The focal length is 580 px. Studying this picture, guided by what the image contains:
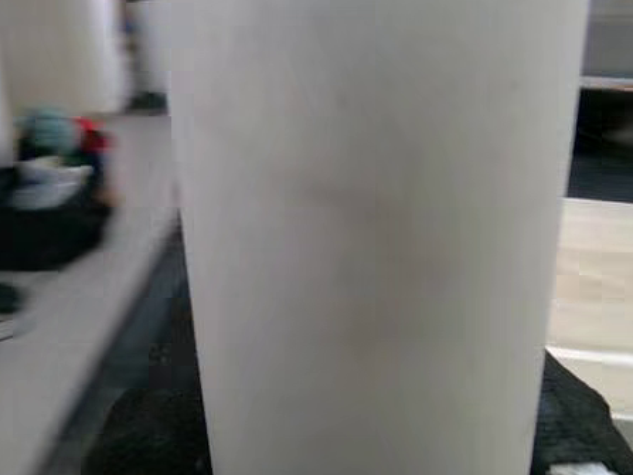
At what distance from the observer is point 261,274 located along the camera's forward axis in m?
0.06

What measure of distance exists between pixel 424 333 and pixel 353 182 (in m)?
0.02

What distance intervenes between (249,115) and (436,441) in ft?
0.12

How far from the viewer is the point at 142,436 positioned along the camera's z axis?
6.0 centimetres

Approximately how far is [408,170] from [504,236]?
1.2 centimetres

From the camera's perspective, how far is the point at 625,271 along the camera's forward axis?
0.48 meters

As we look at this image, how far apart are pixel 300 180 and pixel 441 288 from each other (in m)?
0.02

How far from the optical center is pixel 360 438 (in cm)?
5.3

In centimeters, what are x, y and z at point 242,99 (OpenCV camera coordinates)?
(-0.7, -1.2, 5.3)

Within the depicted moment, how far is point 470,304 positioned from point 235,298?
23mm

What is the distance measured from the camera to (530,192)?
0.06 meters

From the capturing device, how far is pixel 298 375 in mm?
54

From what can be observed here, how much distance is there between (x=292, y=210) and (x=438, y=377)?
2.1cm

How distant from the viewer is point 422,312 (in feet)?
0.18

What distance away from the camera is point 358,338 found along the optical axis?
0.05 metres

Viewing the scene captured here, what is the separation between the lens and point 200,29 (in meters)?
0.05

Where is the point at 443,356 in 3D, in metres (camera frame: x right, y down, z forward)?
(0.012, 0.012, 0.056)

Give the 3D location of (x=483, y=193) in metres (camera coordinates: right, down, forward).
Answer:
(0.015, -0.004, 0.054)
